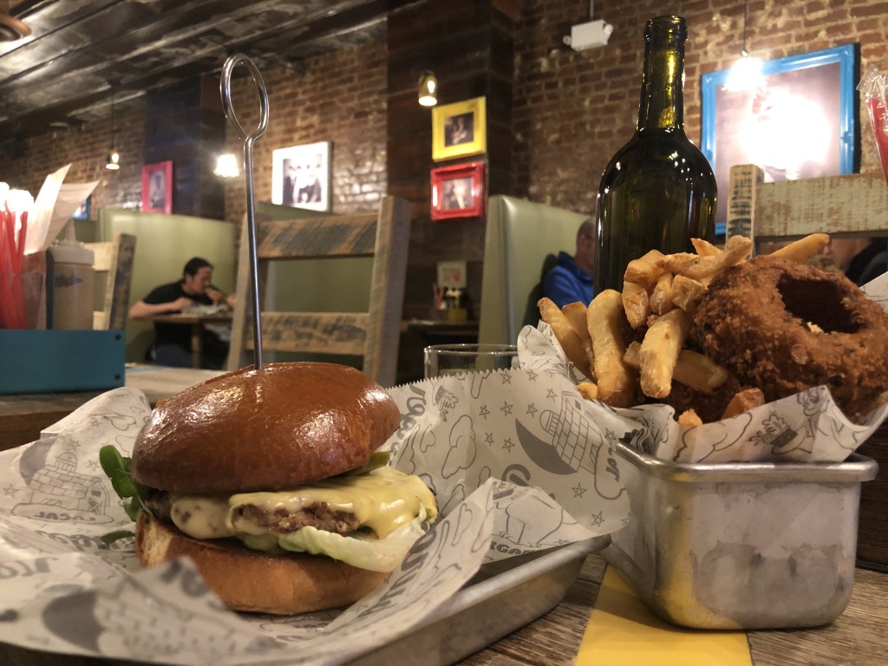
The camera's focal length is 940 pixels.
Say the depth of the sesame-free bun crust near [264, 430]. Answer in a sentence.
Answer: That's 0.393m.
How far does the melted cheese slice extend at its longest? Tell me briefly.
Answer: Somewhere around 0.113m.
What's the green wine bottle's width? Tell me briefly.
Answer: 0.063m, roughly.
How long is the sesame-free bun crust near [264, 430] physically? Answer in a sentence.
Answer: It comes to about 0.115m.
